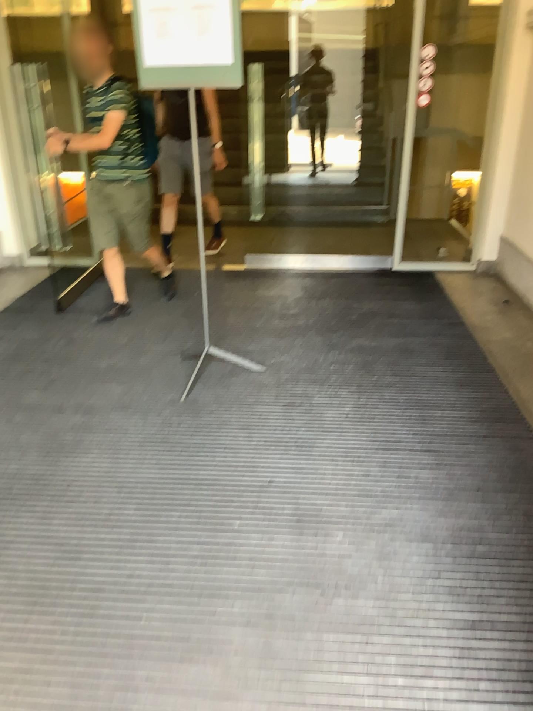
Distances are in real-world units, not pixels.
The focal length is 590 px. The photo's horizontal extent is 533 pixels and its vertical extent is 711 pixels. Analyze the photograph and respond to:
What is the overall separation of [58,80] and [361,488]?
3.06m

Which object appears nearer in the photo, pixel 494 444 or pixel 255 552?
pixel 255 552

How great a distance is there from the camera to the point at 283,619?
174 centimetres

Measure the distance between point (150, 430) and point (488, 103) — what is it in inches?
141

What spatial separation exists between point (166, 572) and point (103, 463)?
696mm

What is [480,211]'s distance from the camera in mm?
4734

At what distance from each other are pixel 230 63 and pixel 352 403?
1621 mm

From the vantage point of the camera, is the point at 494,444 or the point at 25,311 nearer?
the point at 494,444

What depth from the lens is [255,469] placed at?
241 centimetres

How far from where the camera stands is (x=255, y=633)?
5.54 ft

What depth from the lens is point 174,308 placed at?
4.09 meters

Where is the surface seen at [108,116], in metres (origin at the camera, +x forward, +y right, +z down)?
(3.72, -0.99, -1.45)

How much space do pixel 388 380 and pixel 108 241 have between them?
6.66 feet

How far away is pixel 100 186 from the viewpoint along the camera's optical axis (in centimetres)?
379

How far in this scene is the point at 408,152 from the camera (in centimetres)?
464

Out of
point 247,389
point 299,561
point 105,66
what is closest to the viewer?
point 299,561

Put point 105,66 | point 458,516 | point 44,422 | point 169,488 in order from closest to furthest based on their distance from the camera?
1. point 458,516
2. point 169,488
3. point 44,422
4. point 105,66

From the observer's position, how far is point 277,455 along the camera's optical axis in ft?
8.18

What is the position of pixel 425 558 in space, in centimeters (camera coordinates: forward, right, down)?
(194, 52, 69)

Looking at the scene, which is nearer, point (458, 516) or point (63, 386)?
point (458, 516)

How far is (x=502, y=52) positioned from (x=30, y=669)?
4634 millimetres

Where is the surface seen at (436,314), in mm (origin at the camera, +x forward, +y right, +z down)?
(3953, 1137, -226)

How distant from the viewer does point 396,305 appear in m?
4.11
